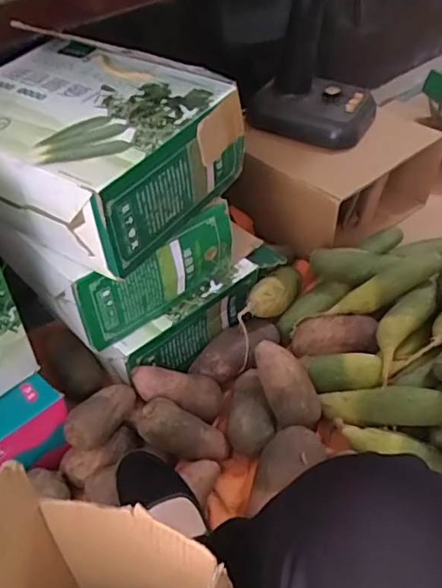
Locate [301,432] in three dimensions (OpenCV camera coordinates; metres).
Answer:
(0.112, 0.193, 0.747)

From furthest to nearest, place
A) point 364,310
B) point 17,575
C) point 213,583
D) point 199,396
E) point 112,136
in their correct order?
point 364,310 > point 199,396 > point 112,136 > point 17,575 > point 213,583

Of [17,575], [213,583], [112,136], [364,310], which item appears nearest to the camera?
[213,583]

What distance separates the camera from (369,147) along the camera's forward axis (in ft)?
3.645

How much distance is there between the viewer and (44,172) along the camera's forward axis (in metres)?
0.612

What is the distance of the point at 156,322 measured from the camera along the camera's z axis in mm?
822

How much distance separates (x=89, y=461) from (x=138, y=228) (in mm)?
333

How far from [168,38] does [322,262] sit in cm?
58.3

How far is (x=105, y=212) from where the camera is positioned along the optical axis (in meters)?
0.606

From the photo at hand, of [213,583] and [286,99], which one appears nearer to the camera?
[213,583]

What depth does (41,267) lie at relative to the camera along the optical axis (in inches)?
29.35

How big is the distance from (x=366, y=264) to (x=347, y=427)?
317 millimetres

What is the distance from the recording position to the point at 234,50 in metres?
1.249

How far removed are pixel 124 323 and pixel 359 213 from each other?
630mm

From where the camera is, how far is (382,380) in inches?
33.41

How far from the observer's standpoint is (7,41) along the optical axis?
85.2cm

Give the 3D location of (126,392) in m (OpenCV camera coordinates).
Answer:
(-0.136, 0.142, 0.766)

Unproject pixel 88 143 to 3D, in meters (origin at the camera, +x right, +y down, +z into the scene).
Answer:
(-0.156, -0.177, 0.639)

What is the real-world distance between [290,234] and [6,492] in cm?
97.0

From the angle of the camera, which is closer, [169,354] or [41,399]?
[41,399]

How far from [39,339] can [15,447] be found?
0.828ft

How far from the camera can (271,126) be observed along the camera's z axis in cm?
120.7

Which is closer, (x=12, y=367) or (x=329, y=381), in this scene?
(x=12, y=367)
